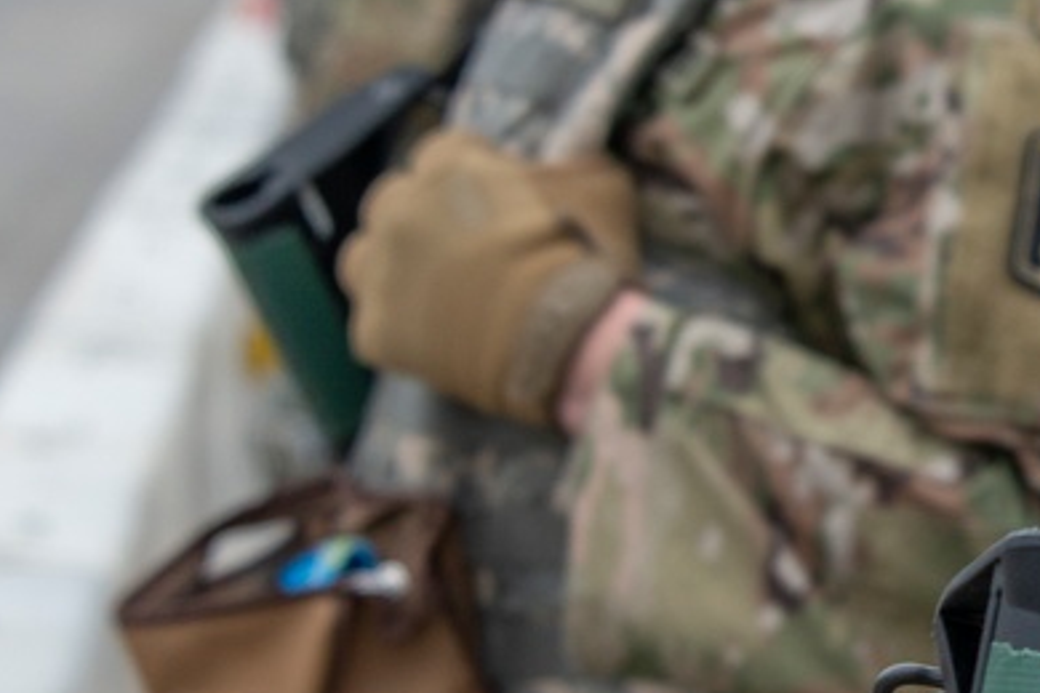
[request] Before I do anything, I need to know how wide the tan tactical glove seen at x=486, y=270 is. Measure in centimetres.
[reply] ~12.2 cm
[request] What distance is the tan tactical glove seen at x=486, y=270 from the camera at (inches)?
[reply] ~91.5 in
